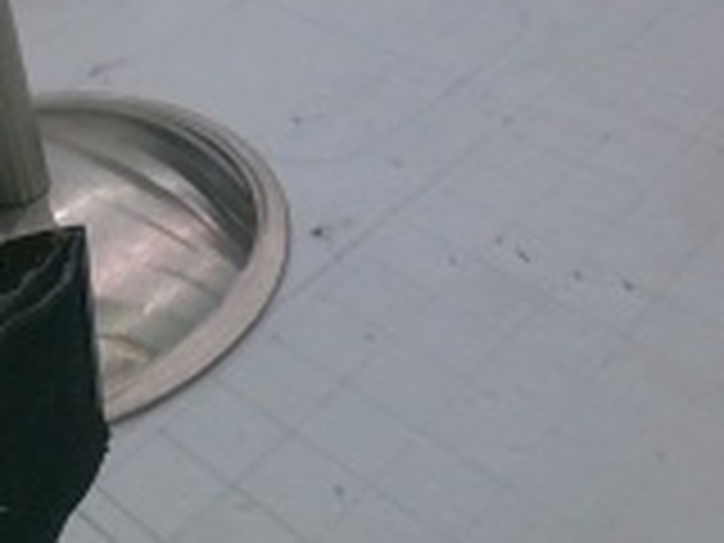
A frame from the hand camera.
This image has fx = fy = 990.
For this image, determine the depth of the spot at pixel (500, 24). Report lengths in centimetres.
38.3 centimetres

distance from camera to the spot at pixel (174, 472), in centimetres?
22.6 centimetres

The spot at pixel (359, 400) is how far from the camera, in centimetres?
24.3 centimetres

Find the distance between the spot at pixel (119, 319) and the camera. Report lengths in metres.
0.257 metres

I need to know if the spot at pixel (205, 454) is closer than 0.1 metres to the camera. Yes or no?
no

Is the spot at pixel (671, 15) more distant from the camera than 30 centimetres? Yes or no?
yes

